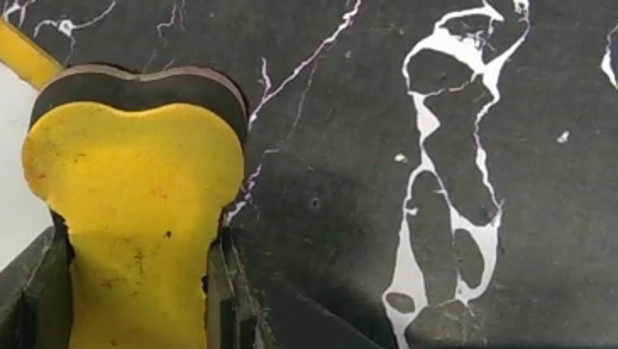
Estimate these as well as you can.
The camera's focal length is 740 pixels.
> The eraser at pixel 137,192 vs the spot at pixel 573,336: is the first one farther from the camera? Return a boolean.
false
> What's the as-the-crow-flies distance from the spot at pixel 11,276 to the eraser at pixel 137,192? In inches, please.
Roughly 1.0 inches.
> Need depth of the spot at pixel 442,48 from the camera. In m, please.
Looks like 0.204 metres.
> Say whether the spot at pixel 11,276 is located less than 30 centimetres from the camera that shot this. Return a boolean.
true
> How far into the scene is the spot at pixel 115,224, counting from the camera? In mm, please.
124 millimetres.
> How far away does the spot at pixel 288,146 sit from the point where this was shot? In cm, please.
Looks like 20.7 centimetres.
